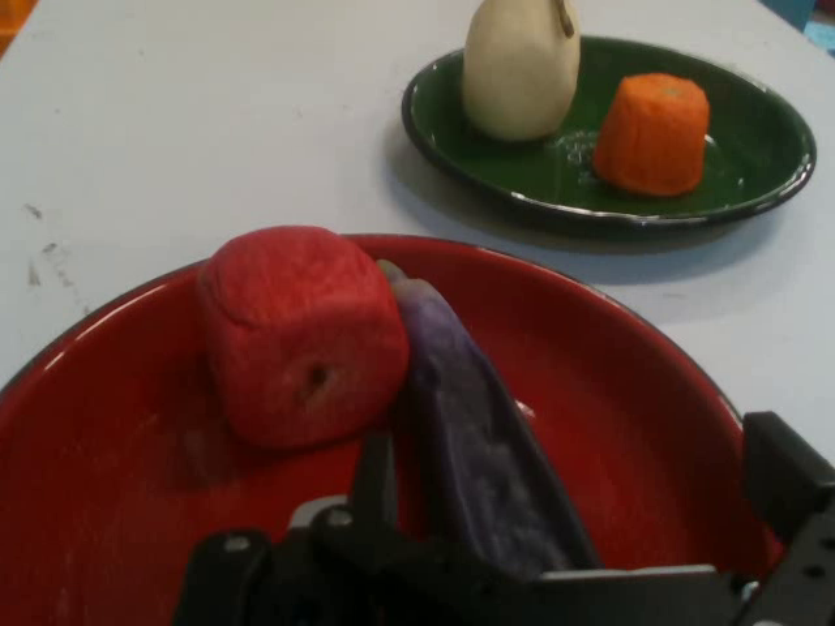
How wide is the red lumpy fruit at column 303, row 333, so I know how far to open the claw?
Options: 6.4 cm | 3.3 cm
6.4 cm

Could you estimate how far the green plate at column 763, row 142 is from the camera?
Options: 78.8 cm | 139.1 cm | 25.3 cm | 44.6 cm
44.6 cm

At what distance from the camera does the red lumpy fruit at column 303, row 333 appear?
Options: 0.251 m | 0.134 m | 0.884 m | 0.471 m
0.251 m

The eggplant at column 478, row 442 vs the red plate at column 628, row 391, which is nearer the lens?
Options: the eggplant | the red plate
the eggplant

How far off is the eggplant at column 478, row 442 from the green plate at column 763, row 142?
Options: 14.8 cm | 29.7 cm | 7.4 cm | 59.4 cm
29.7 cm

